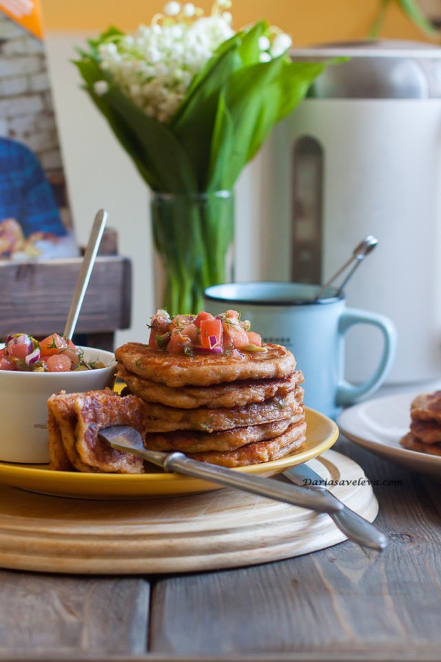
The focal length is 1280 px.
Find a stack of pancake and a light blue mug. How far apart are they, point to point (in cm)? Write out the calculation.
Stack of pancake: at (218, 401), depth ~ 67.1 cm
Light blue mug: at (307, 335), depth ~ 85.9 cm
Offset in the image plane ~ 6.9 cm
Depth offset = 85.9 - 67.1 = 18.8 cm
Straight-line distance = sqrt(offset in the image plane**2 + depth offset**2) = sqrt(6.9**2 + 18.8**2) = 20.0 cm
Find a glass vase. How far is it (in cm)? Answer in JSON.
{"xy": [191, 246], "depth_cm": 100.5}
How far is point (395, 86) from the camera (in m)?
1.040
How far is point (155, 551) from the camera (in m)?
0.633
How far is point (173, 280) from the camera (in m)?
1.011
